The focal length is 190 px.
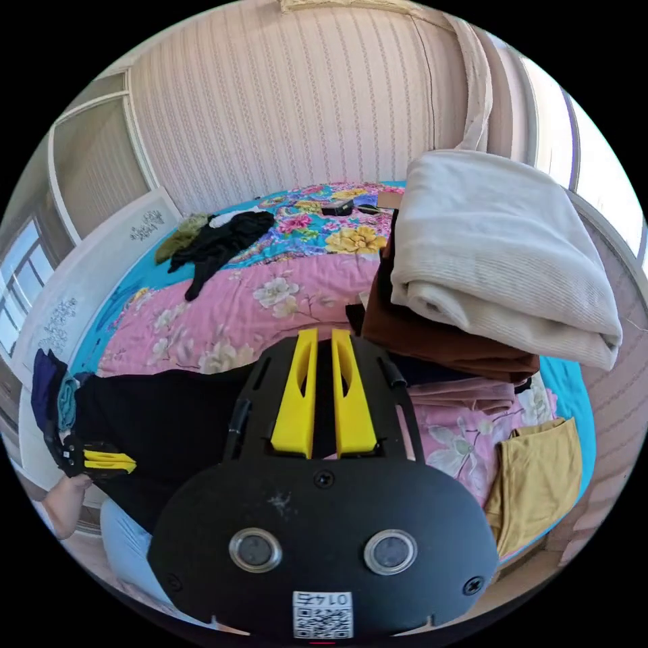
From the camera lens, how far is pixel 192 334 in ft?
1.566

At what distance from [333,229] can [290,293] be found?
0.404 meters

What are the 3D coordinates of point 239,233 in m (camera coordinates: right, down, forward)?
(-0.374, -0.427, 0.719)

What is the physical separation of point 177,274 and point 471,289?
105.2 centimetres

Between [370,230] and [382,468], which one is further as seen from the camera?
[370,230]

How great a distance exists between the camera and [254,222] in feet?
2.439

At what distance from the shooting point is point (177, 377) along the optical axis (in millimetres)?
381

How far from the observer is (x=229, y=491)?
0.039m

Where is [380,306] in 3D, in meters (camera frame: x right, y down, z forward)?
(0.062, -0.029, 0.209)

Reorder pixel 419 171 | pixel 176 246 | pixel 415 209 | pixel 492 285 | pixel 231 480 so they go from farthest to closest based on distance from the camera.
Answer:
pixel 176 246 → pixel 419 171 → pixel 415 209 → pixel 492 285 → pixel 231 480

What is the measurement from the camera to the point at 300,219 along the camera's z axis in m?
0.830

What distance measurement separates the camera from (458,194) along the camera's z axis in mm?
126

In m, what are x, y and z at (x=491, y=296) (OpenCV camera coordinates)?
(0.107, -0.022, 0.093)

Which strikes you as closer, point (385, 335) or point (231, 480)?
point (231, 480)

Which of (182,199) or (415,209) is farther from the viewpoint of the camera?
(182,199)

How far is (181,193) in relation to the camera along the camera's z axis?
1202mm

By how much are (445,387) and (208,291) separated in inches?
27.80

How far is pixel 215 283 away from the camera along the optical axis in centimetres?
59.8

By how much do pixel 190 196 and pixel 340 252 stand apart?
1.798 meters

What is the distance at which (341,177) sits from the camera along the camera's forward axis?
1230mm

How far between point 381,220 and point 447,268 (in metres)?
0.789

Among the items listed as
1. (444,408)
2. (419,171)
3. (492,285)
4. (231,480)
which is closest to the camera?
(231,480)

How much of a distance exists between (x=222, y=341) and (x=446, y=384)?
488 millimetres
